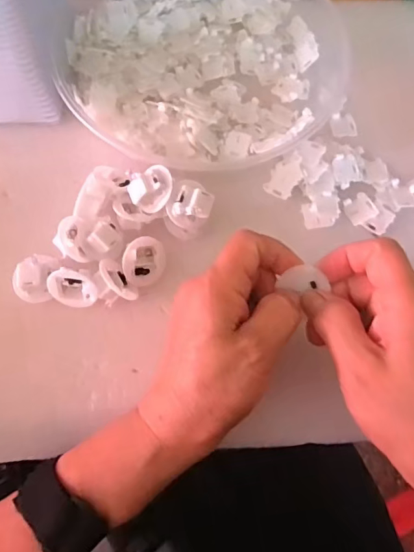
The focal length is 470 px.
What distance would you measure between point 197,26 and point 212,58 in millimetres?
40

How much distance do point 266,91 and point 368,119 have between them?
8.6 centimetres

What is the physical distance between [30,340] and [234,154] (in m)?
0.197

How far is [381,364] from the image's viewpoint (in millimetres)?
238

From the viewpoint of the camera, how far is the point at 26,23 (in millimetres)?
271

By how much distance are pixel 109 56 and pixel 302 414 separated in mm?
301

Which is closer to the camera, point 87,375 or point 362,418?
point 362,418

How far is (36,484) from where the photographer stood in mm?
242

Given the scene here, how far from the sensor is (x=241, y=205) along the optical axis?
0.344 metres

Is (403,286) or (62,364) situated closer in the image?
(403,286)

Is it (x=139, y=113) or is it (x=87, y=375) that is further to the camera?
(x=139, y=113)

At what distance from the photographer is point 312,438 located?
31.3 centimetres

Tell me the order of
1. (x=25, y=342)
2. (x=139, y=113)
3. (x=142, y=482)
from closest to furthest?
1. (x=142, y=482)
2. (x=25, y=342)
3. (x=139, y=113)

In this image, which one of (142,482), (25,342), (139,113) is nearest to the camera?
(142,482)

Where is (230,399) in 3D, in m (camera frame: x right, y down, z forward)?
(0.011, 0.061, 0.244)

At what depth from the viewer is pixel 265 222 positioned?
34.7 centimetres

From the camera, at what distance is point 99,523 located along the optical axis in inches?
9.31

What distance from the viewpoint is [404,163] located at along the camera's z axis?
0.369 m

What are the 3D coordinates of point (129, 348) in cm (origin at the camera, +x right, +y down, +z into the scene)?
(-5.1, 4.6, 30.8)

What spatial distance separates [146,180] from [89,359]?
0.122 m

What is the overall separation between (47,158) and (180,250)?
0.128m

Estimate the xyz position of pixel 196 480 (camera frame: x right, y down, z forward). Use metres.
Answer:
(-0.009, 0.153, 0.372)

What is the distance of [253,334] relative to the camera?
0.248 m
